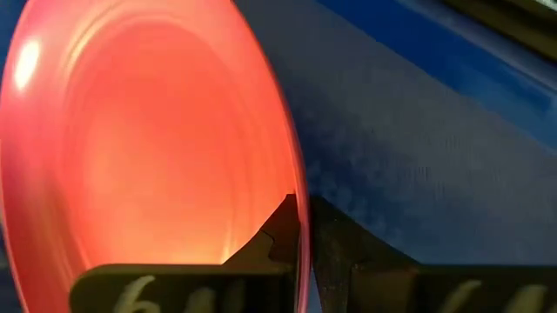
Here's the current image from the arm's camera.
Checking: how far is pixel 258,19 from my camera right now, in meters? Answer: About 0.187 meters.
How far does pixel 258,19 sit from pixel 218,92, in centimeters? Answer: About 8.8 centimeters.
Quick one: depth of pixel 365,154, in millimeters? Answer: About 161 millimeters.
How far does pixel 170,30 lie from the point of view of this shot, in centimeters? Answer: About 13.2 centimeters.
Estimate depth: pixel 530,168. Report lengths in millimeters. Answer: About 137 millimeters.
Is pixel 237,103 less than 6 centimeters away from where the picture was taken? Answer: No.
